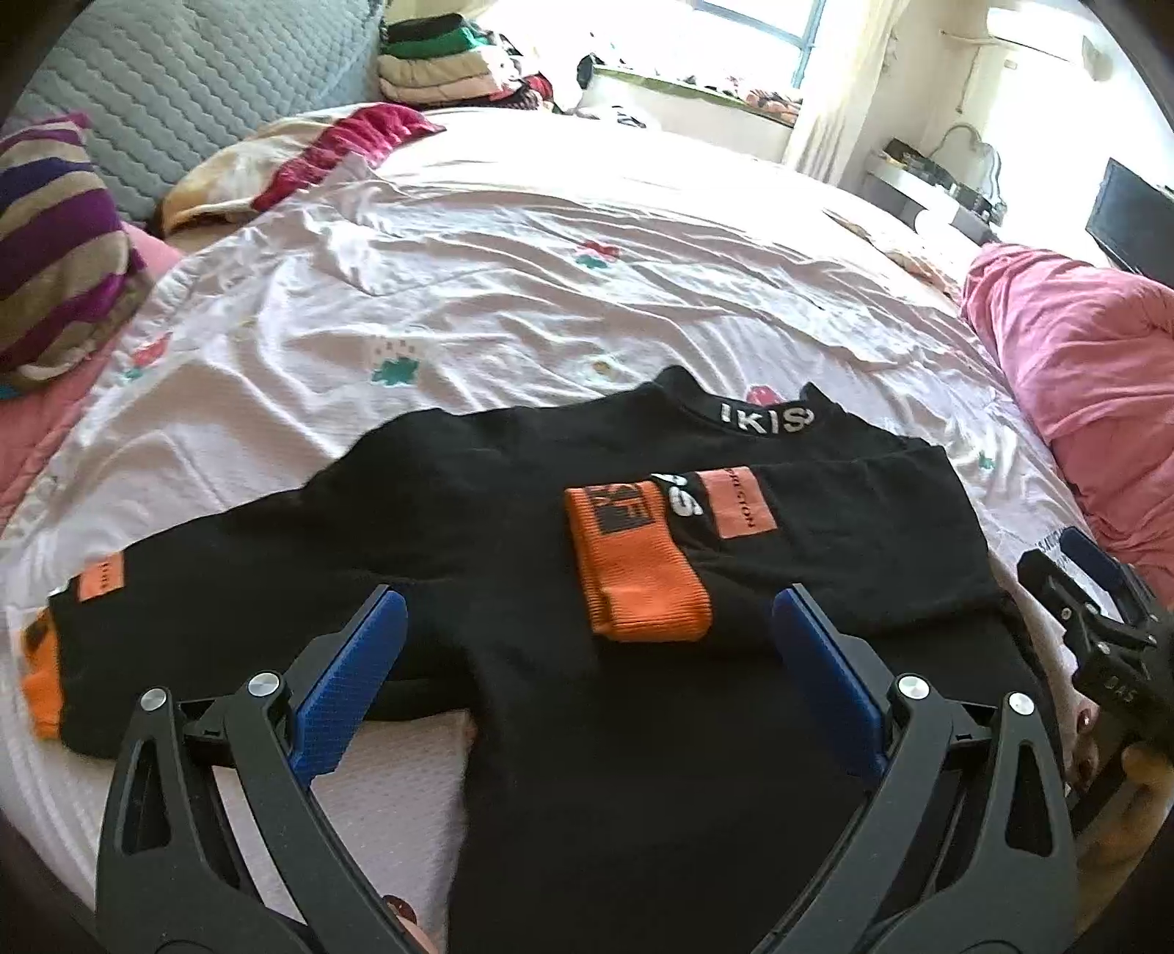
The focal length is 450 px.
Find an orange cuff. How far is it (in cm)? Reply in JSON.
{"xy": [642, 588], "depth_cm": 20.2}
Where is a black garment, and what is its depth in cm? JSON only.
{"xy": [654, 796], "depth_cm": 14.4}
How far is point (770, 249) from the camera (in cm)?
55.2
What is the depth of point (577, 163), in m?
0.75
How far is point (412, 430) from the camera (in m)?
0.22
